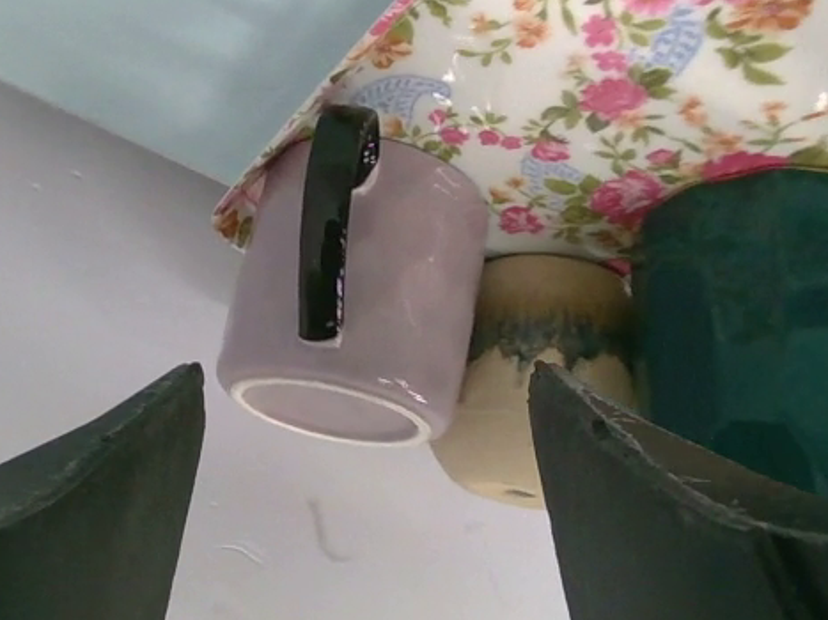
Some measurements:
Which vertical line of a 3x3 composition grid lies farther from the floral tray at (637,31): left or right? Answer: left
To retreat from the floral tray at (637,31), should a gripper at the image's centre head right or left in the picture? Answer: left
